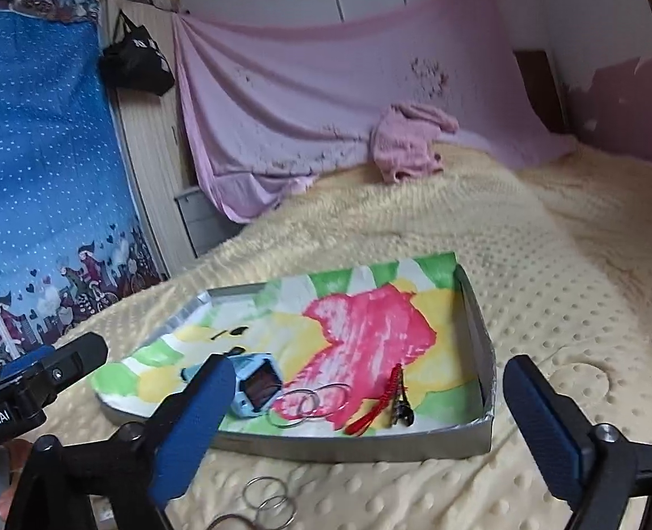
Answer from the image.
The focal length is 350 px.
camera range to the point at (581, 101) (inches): 45.1
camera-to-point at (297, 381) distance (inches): 11.7
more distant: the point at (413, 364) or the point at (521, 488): point at (413, 364)
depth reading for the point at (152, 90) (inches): 50.8
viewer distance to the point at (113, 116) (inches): 45.2
